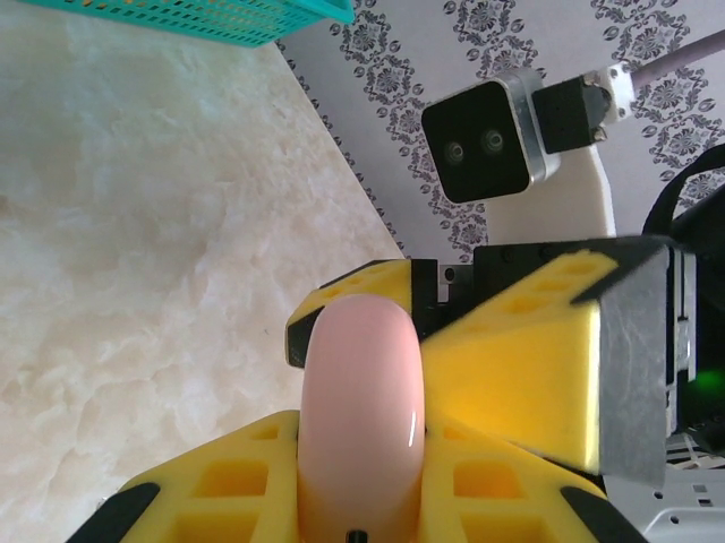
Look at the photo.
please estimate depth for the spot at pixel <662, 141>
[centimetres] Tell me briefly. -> Somewhere near 50.9cm.
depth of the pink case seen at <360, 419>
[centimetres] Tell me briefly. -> 6.5cm from the camera.
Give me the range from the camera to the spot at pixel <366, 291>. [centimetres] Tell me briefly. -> About 16.9cm.
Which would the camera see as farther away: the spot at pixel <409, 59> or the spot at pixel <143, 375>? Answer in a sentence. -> It's the spot at pixel <409, 59>.
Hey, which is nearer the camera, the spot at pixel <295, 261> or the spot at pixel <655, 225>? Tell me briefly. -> Should be the spot at pixel <655, 225>.
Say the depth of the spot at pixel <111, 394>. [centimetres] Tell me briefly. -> About 22.8cm from the camera.
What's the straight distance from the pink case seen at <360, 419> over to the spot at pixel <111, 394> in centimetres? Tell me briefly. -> ~21.0cm
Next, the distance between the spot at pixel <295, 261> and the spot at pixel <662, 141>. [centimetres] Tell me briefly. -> Just about 44.7cm.
